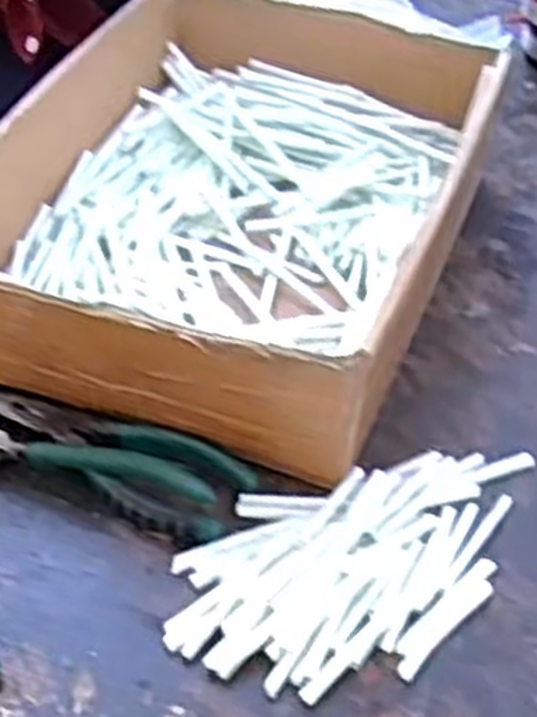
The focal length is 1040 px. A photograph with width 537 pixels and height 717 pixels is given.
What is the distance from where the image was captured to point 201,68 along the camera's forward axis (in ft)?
2.364

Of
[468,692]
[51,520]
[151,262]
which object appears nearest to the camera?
[468,692]

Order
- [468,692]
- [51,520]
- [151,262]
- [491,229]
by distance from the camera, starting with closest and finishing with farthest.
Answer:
[468,692] → [51,520] → [151,262] → [491,229]

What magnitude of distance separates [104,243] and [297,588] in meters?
0.246

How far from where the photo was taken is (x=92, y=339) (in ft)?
1.619

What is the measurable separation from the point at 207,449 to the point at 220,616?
3.68 inches

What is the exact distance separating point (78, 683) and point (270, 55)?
458mm

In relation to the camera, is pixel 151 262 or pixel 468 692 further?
pixel 151 262

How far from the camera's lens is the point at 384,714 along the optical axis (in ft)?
1.396

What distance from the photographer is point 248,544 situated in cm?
47.2

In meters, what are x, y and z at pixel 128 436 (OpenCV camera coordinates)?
(-0.069, 0.039, 0.513)

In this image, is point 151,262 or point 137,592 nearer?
point 137,592

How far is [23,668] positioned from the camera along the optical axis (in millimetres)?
435

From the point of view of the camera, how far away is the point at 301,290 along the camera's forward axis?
605 mm

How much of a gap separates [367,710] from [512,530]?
120mm

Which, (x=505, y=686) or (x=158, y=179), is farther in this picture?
(x=158, y=179)

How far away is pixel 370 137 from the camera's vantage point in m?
0.678

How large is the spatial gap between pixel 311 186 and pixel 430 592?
0.295 meters

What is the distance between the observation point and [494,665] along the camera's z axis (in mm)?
445

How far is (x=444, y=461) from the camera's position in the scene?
20.33 inches

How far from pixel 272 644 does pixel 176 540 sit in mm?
71

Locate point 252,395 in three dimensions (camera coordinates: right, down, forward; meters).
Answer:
(-0.007, 0.017, 0.472)

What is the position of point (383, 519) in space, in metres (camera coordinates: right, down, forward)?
(0.053, 0.075, 0.480)
